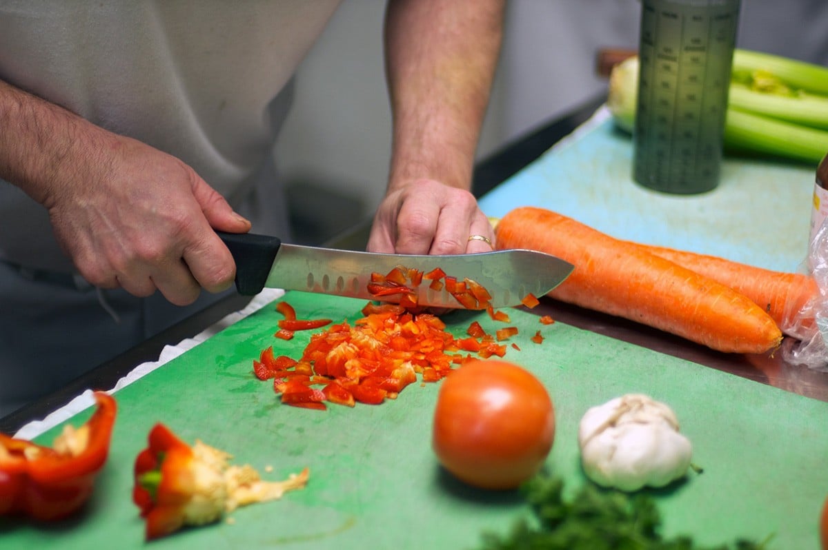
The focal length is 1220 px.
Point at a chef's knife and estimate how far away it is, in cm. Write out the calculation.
Position in the image: (359, 271)
Edges: (237, 264), (564, 276)
Apparent span = sqrt((564 - 237)^2 + (276 - 264)^2) = 327 px
True span ≈ 22.5 cm
Depth = focal length * true span / apparent span = 1220 * 22.5 / 327 = 83.9 cm
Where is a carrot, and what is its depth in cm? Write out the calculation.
Position in the image: (640, 284)
Edges: (498, 222), (777, 346)
Apparent span = sqrt((777 - 498)^2 + (346 - 222)^2) = 305 px
True span ≈ 21.4 cm
Depth = focal length * true span / apparent span = 1220 * 21.4 / 305 = 85.6 cm
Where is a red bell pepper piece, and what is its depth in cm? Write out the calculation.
Position in the image: (195, 483)
Edges: (136, 481), (303, 486)
Apparent span = sqrt((303 - 136)^2 + (486 - 481)^2) = 167 px
True span ≈ 9.2 cm
Depth = focal length * true span / apparent span = 1220 * 9.2 / 167 = 67.2 cm
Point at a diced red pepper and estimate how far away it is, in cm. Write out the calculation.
Position in the image: (302, 324)
Edges: (277, 324), (330, 322)
Apparent span = sqrt((330 - 277)^2 + (324 - 322)^2) = 53 px
True span ≈ 3.7 cm
Depth = focal length * true span / apparent span = 1220 * 3.7 / 53 = 85.2 cm
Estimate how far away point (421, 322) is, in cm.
84.1
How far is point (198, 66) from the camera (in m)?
0.940
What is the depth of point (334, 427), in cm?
75.4
